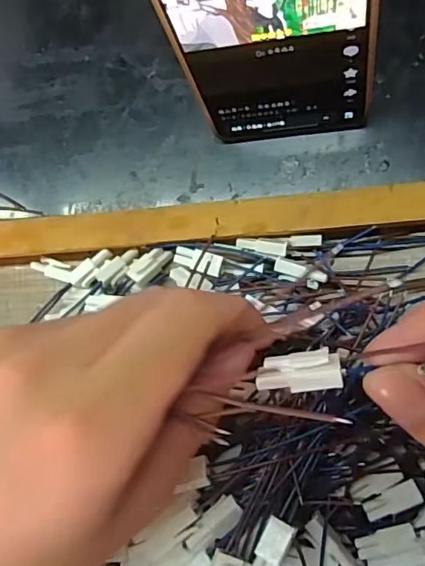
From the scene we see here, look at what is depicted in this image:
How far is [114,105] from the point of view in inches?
11.79

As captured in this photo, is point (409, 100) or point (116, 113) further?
point (116, 113)

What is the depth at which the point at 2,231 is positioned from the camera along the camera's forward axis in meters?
0.286

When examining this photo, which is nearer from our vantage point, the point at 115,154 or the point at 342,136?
the point at 342,136

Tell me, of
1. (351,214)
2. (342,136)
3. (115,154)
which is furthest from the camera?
(115,154)

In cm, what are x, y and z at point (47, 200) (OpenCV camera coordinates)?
(-9.3, -4.7, 30.8)

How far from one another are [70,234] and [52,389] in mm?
147

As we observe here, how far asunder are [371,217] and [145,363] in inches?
5.72

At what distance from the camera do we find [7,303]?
1.012ft

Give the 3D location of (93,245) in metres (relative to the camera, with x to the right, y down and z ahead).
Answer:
(-0.060, -0.019, 0.274)

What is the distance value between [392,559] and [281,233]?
0.155 meters

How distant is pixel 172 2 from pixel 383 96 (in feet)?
0.408

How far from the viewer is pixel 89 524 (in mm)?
147

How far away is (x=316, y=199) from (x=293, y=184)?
3.0 cm

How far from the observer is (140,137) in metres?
0.295

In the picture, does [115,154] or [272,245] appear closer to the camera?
[272,245]

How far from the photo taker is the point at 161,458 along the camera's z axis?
0.524ft

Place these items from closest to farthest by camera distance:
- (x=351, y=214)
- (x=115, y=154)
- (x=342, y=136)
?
(x=351, y=214)
(x=342, y=136)
(x=115, y=154)

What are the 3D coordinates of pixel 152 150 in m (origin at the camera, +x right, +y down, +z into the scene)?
(-0.032, -0.073, 0.293)

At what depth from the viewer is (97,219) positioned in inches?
10.67

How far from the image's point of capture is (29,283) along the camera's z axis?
0.304 m

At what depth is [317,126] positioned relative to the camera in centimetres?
26.2

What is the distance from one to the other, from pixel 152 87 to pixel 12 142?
0.090 meters
